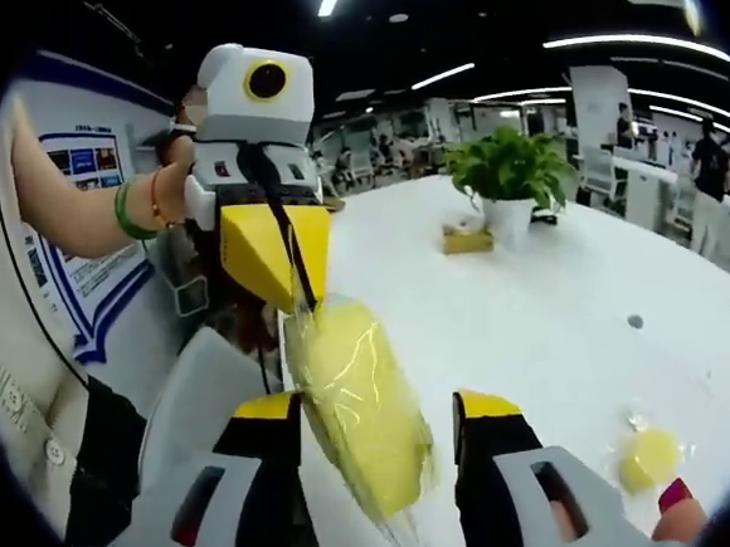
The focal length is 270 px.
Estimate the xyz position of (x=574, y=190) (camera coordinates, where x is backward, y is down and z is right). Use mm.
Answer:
(-2861, -1242, 3041)

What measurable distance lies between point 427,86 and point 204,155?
244.51 inches

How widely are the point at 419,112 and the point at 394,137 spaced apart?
0.819 metres

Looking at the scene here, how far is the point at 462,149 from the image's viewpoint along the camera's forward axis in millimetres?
636

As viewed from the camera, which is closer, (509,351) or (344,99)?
(509,351)

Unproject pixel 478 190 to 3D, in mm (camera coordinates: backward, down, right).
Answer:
(-648, -226, 305)

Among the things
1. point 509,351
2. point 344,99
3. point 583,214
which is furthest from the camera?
point 344,99

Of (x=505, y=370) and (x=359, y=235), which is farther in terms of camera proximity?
(x=359, y=235)

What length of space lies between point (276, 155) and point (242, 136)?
0.090ft

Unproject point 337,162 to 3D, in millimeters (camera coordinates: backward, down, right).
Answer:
(-5592, -2481, -620)

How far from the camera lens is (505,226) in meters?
0.636

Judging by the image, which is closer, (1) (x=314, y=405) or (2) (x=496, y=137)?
(1) (x=314, y=405)

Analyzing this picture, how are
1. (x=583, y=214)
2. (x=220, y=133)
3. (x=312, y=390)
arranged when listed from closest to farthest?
1. (x=312, y=390)
2. (x=220, y=133)
3. (x=583, y=214)

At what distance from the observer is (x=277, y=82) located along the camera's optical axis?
12.5 cm

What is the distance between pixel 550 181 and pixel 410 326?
531 mm

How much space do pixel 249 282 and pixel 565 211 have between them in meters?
1.107

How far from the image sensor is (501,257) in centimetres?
61.5

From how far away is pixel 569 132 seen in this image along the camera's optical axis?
330.9cm

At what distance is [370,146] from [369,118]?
64.7cm

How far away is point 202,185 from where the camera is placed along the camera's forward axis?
0.107 m

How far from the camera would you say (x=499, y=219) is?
0.634m

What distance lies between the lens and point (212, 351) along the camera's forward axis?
33.2cm

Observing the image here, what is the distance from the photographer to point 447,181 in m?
1.582
